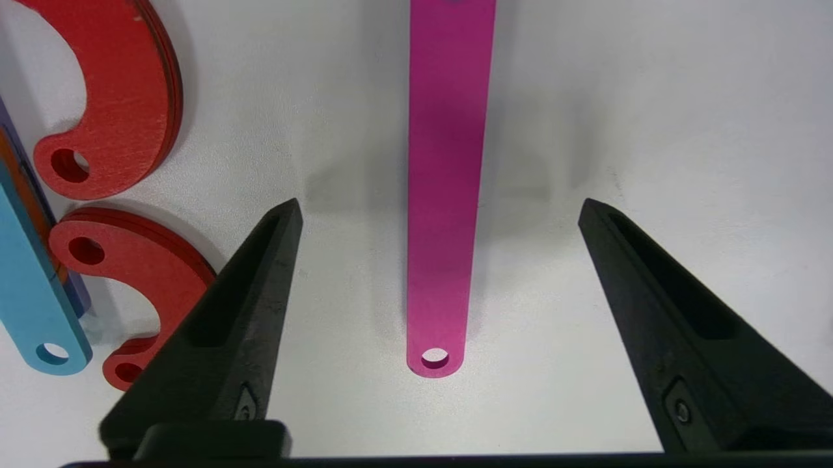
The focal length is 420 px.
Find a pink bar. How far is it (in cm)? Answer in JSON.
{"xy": [443, 194], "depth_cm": 11.9}
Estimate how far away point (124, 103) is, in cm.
10.7
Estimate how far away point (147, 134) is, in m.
0.112
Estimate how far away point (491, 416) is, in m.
0.176
